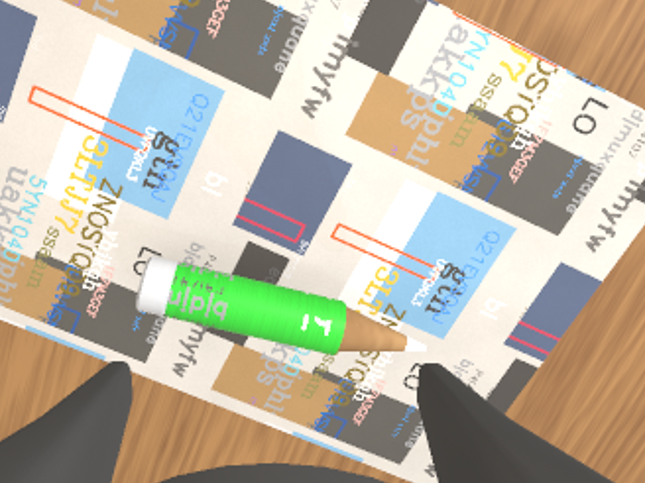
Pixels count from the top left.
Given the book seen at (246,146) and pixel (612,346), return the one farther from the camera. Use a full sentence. In this photo, of the book seen at (246,146) and pixel (612,346), the more distant one is pixel (612,346).
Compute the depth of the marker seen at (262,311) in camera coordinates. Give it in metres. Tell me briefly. The depth of the marker seen at (262,311) is 0.177 metres.
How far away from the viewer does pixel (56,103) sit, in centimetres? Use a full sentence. In this image, the depth of pixel (56,103) is roughly 16.3 centimetres.
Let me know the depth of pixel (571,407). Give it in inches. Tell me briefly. The camera is separated from pixel (571,407) by 9.9 inches.
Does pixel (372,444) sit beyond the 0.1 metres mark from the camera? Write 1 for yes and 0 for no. 1
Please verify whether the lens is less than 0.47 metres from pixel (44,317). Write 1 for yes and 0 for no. 1
